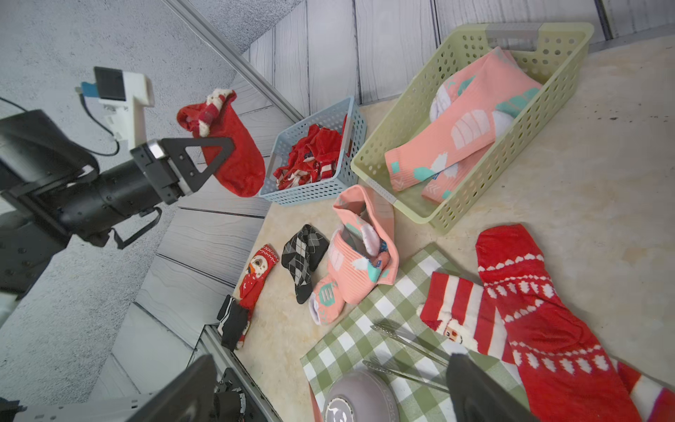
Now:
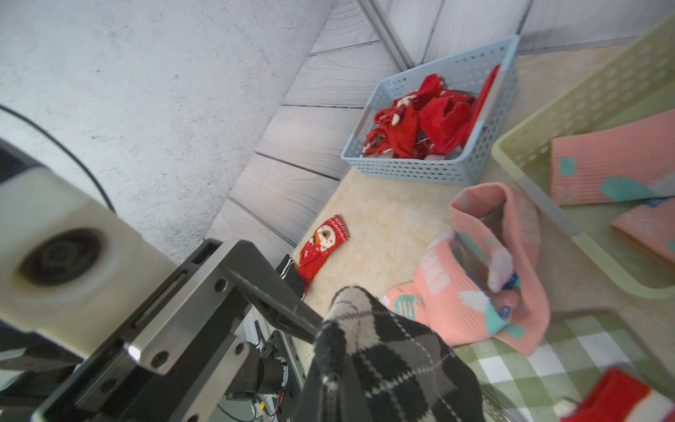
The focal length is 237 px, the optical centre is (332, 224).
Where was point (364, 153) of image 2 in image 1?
[277, 189]
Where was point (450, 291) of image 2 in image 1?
[345, 264]
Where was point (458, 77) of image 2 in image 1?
[329, 123]
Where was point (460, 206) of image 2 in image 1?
[339, 206]
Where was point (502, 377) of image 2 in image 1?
[389, 309]
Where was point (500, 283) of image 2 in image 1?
[374, 248]
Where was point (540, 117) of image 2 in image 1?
[371, 141]
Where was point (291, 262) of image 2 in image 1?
[232, 299]
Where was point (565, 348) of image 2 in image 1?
[414, 273]
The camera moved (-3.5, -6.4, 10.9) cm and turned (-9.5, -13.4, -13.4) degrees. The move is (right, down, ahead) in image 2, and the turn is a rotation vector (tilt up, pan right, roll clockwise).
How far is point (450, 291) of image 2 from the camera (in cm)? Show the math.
Match in image 1: (345, 264)
Lens distortion: small
Corrected for the turn = (345, 264) rotated by (9.5, 13.4, 13.4) degrees = (396, 234)
Parallax in y = 234 - 291 = -57 px
Pixels from centre = 234 - 224 = 10 px
Depth = (focal length * move down - pixels from centre * move ahead) / parallax = (237 * (-6.4) - 10 * 10.9) / (-57) = (-1516.8 - 109) / (-57) = -1625.8 / (-57) = 28.5 cm
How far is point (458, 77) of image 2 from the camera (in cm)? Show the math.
Match in image 1: (329, 123)
Lens distortion: small, but non-square pixels can throw off triangulation
Depth: about 45.4 cm
